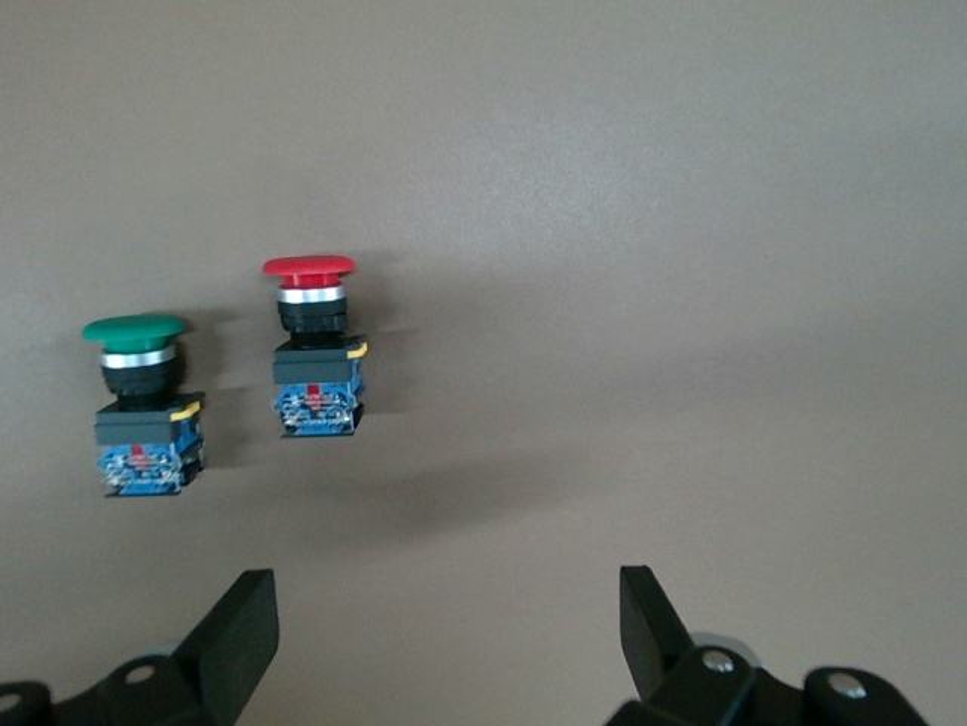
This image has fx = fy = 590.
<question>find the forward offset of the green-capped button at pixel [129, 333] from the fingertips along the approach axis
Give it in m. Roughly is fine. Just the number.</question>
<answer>0.09</answer>
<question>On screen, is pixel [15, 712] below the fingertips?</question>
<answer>yes</answer>
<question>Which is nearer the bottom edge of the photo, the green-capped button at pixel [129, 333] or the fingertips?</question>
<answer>the fingertips</answer>
